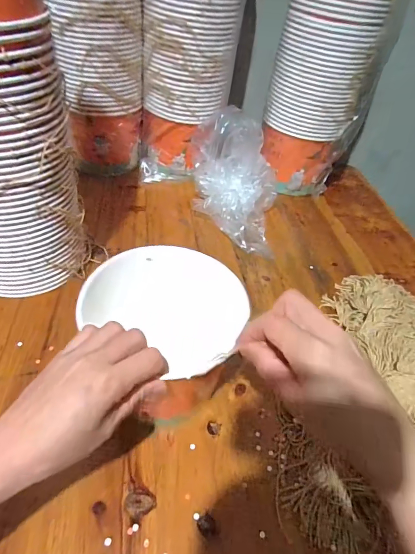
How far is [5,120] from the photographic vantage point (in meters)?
0.355

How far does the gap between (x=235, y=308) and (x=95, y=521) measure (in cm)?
23.5

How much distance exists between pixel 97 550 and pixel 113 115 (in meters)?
0.650

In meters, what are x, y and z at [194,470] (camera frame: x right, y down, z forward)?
(-0.013, 0.199, 0.373)

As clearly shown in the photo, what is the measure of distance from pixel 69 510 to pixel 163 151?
62.1 centimetres

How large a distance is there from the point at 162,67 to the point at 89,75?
12.5 cm

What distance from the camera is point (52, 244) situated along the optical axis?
488 mm

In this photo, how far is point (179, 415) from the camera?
41.2 cm

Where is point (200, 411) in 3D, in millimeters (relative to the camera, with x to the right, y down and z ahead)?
(-8, 155, 418)

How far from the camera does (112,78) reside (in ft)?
2.071

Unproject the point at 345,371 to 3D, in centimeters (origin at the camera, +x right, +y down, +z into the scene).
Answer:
(8.7, 6.0, 22.7)

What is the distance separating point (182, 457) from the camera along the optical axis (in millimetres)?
380

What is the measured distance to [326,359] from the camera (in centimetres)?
23.0

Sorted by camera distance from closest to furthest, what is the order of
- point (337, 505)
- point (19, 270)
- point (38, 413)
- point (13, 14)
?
point (38, 413), point (13, 14), point (337, 505), point (19, 270)

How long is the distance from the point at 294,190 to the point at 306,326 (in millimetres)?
584

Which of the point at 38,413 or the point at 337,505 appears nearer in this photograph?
the point at 38,413

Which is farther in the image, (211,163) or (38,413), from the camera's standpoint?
(211,163)

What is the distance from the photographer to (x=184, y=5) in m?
0.567

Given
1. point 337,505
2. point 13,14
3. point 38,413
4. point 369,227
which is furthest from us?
point 369,227

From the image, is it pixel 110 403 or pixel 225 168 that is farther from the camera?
pixel 225 168

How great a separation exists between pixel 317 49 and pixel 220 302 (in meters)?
0.542

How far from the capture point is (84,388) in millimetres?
243

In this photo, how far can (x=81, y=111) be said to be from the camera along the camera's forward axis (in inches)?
25.42
